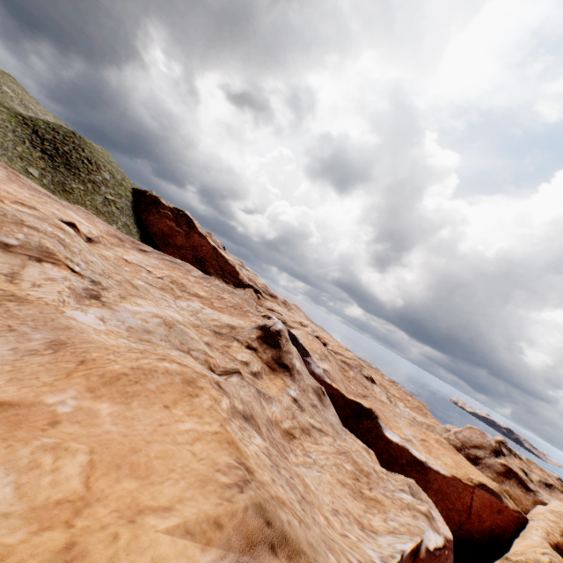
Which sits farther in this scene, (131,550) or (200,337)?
(200,337)

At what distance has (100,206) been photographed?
124 ft

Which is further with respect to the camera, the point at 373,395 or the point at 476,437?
the point at 476,437

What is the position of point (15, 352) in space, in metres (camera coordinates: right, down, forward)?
(-6.86, 1.82, 7.25)

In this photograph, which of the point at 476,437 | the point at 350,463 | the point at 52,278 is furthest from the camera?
the point at 476,437

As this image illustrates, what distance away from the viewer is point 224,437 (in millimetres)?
6992

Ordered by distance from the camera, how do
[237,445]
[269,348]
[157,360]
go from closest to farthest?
1. [237,445]
2. [157,360]
3. [269,348]

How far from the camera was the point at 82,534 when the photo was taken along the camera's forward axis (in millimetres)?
3883

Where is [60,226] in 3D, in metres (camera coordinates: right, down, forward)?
(-12.37, -3.07, 15.73)

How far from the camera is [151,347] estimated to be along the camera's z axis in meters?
11.3

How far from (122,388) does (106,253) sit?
66.6 feet

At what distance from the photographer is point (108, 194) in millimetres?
40531

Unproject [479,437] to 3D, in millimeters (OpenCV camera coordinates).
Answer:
(28826, 22690, 40906)

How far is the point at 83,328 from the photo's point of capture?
31.7 ft

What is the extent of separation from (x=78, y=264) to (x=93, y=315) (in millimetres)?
4582

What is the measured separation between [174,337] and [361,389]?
95.2 ft

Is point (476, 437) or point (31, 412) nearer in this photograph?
point (31, 412)

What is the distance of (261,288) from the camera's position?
56.5 metres

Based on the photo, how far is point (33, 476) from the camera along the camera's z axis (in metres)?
4.53

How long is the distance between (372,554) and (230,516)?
17.6 feet

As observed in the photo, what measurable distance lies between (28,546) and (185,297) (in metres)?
22.2

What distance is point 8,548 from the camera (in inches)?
138

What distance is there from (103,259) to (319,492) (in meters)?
21.4
